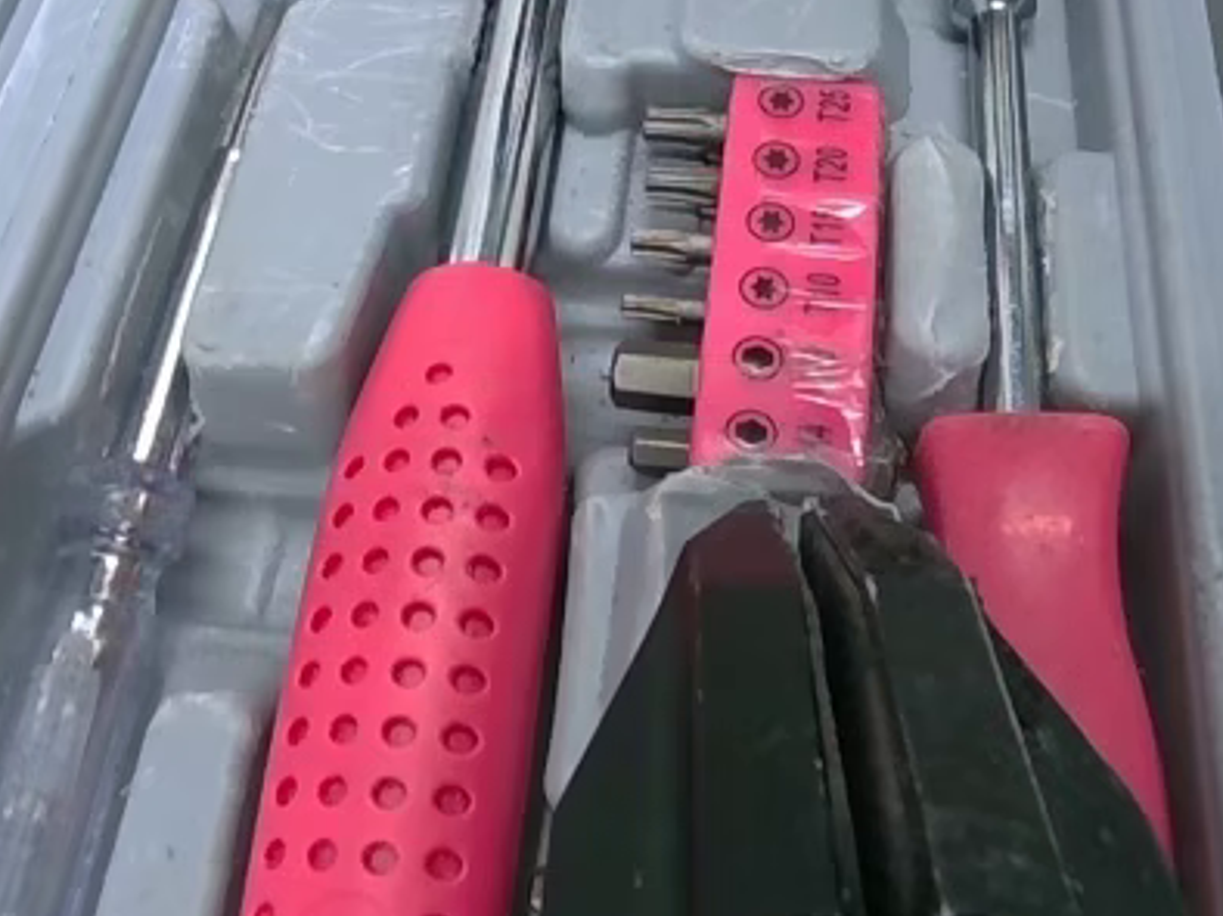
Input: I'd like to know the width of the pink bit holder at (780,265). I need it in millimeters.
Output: 16 millimeters.
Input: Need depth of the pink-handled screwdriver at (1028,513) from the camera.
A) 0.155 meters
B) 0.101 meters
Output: B)
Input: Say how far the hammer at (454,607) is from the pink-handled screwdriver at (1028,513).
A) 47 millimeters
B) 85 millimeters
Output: A)
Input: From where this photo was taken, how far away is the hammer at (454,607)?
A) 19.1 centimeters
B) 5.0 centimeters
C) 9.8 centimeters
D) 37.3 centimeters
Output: C)
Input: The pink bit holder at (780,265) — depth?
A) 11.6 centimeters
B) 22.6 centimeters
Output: A)
